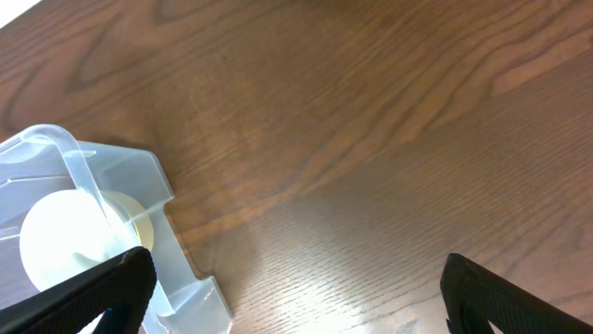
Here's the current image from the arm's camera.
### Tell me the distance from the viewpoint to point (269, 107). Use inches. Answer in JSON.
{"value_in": 13.2}

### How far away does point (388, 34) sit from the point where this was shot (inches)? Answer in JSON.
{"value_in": 12.4}

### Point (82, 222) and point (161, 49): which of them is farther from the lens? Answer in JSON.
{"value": "point (161, 49)"}

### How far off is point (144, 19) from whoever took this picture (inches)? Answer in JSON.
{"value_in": 13.6}

